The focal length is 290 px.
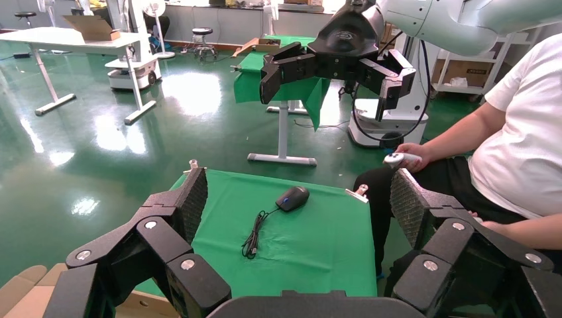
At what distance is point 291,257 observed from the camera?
688 millimetres

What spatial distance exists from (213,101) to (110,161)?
52.18 inches

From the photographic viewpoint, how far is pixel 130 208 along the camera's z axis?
174.8 centimetres

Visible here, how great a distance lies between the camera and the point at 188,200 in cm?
12.8

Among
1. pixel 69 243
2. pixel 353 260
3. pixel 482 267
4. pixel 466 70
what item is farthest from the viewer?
pixel 466 70

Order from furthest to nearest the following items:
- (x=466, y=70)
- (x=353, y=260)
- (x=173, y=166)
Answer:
(x=466, y=70)
(x=173, y=166)
(x=353, y=260)

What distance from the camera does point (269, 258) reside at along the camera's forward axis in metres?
0.680

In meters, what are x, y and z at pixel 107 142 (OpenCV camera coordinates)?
(-1.426, -0.161, 2.339)

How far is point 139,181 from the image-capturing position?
195.6 centimetres

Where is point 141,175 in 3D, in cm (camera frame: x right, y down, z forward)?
(-98.2, 9.4, 201.1)

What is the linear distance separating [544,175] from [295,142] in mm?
1997

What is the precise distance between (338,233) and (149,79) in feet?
11.299

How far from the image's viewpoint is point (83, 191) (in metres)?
1.842

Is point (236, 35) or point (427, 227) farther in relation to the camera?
point (236, 35)

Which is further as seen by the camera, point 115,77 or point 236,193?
point 115,77

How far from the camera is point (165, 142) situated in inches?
94.11

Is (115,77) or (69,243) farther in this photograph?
(115,77)

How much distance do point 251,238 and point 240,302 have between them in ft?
2.215

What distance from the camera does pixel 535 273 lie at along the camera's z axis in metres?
0.085

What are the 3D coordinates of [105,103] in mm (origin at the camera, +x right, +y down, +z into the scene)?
(-1813, -607, 2948)

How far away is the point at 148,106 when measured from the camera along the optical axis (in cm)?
290.1

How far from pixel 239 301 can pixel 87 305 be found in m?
0.040

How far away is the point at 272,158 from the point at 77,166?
1403 mm
